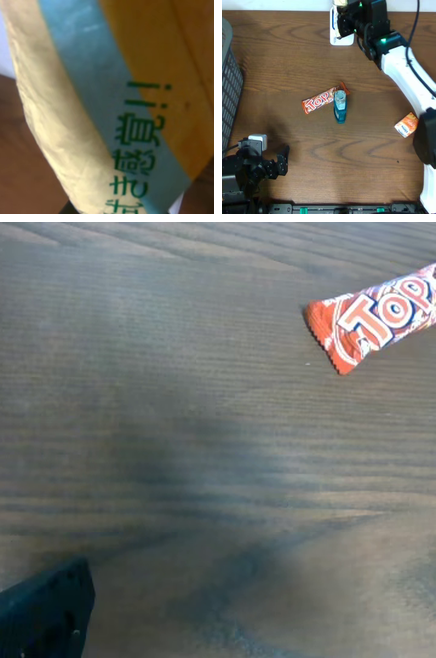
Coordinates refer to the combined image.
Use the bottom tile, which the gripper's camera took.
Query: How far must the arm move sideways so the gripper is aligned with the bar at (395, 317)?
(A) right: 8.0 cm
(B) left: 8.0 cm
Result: (A) right: 8.0 cm
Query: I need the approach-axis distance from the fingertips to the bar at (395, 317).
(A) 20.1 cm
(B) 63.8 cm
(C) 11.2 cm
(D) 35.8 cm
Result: (A) 20.1 cm
